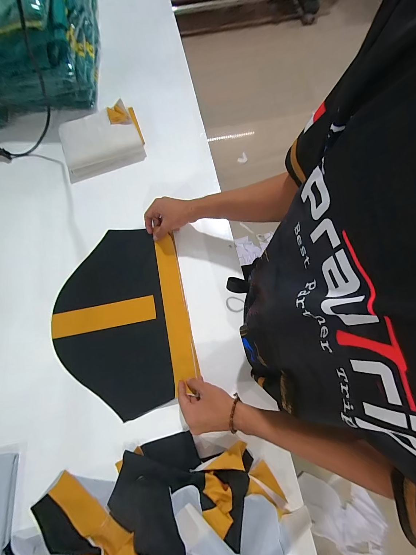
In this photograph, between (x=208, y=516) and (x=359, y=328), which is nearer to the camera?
(x=359, y=328)

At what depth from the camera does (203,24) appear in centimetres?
205.6

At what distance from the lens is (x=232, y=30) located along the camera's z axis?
1888 mm

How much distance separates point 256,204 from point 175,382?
1.254 ft

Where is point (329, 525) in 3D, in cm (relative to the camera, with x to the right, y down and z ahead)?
(52.3, 107.1, 107.5)

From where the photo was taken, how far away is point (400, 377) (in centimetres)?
17.4

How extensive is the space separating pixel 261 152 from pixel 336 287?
1.74m

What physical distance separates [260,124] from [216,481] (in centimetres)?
192.7

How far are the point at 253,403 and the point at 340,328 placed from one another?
0.34 metres

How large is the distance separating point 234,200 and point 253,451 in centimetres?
48.7

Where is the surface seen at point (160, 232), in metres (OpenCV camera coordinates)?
(-0.114, -0.110, 0.603)

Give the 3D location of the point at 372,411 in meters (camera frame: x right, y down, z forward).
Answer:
(0.131, 0.107, 0.198)

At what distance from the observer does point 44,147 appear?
72.0 cm

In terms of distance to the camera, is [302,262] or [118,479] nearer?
[302,262]

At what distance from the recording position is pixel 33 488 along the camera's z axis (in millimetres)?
457

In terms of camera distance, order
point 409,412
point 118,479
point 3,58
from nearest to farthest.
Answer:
point 409,412 < point 118,479 < point 3,58

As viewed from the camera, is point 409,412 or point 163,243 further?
point 163,243

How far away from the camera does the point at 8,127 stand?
755mm

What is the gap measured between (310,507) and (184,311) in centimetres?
121.1

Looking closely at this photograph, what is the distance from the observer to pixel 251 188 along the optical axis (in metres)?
0.48

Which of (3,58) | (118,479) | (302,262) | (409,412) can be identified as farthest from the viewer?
(3,58)

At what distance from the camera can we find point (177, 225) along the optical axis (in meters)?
0.56

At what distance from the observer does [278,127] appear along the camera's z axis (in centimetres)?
169.1
